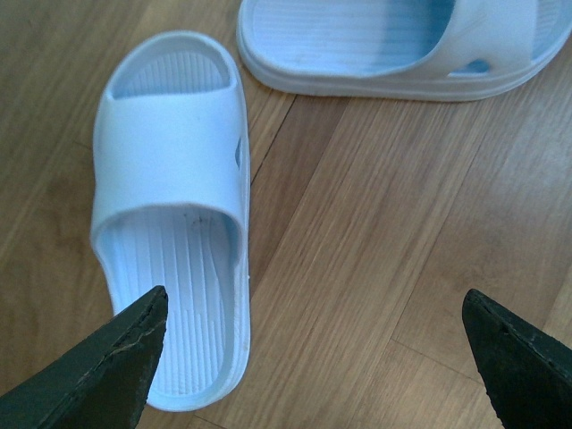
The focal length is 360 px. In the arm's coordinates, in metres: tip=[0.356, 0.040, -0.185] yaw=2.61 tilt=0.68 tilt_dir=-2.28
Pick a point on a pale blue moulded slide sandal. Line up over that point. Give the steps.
Pale blue moulded slide sandal: at (172, 158)
Spot straight below the gripper: (264, 280)
Gap right in the picture ~ -0.058 m
Gap up in the picture ~ 0.068 m
Picture right, in the arm's axes = (cos(yaw), sin(yaw)) = (cos(2.61), sin(2.61)) = (-0.862, 0.507)
Picture up, in the arm's axes = (-sin(yaw), cos(yaw)) = (-0.507, -0.862)
Move = gap right * picture right + gap up * picture up = -0.058 * (-0.862, 0.507) + 0.068 * (-0.507, -0.862) = (0.016, -0.088) m
Target = tip + move = (0.356, 0.040) + (0.016, -0.088) = (0.372, -0.048) m
Distance to move = sqrt(0.016**2 + (-0.088)**2) = 0.089 m
Lined up to begin with (within 0.02 m)? 0.089 >= 0.02, so no
